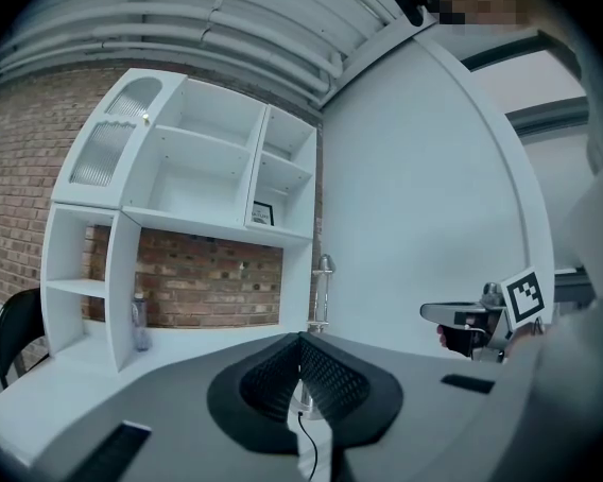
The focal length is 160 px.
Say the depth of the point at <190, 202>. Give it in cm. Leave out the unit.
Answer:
63.1
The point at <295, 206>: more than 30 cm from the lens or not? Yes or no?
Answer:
Yes
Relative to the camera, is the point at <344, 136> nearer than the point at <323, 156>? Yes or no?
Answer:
Yes
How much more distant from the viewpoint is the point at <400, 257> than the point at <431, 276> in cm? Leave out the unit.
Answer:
12.3
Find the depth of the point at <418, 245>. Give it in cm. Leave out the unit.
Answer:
60.2
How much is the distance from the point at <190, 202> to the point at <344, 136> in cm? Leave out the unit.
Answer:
110.4
